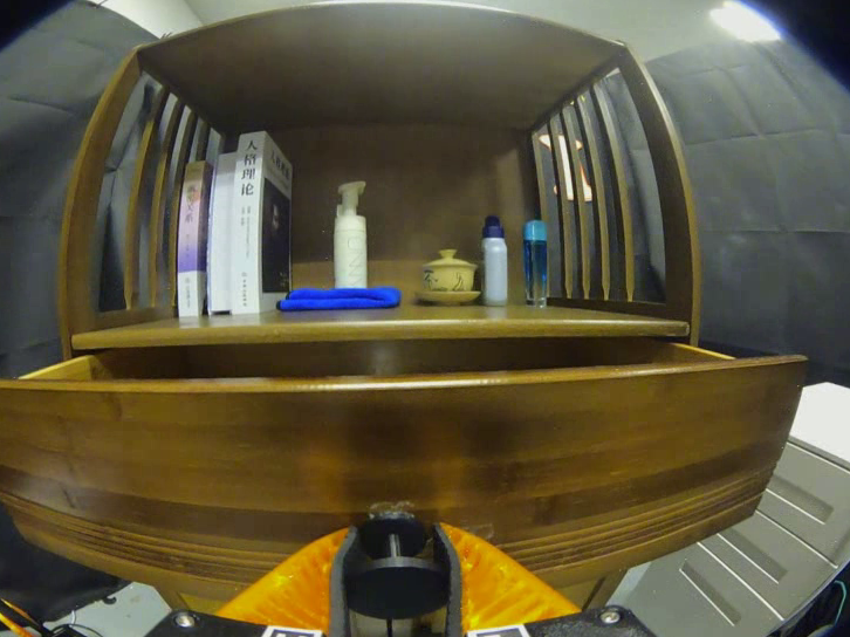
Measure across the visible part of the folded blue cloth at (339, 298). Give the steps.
True size ≈ 14.3 cm
Endpoints: (282, 300), (400, 296)
Apparent size = sqrt((400 - 282)^2 + (300 - 296)^2) = 118 px
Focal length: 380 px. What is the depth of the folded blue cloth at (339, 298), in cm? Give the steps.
Depth = focal length * true size / apparent size = 380 * 14.3 / 118 = 46.1 cm
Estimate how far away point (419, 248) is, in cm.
58.0
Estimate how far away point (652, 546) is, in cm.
15.8
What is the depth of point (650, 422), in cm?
15.0
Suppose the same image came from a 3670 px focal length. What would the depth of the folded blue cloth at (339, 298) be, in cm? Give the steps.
Depth = focal length * true size / apparent size = 3670 * 14.3 / 118 = 444.8 cm
